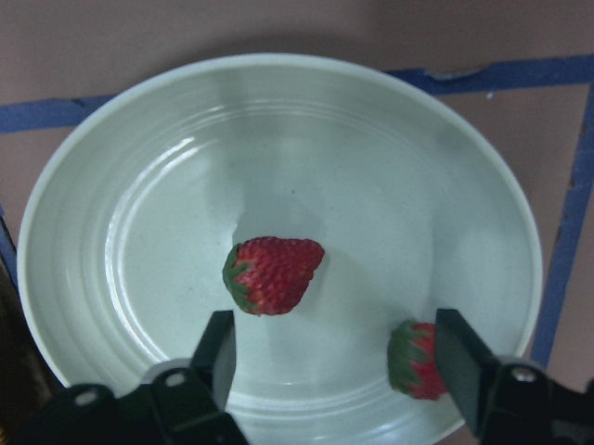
Question: If you stretched a string from the surface at (536, 324) straight to the surface at (271, 390), how long would it be in inches?
Answer: 5.0

Question: If you stretched a string from the surface at (283, 330) straight to the surface at (159, 340), how long would it be in inches?
Answer: 2.1

Question: If you stretched a string from the surface at (19, 137) straight to the surface at (471, 282), how long would it be in inches?
Answer: 7.0

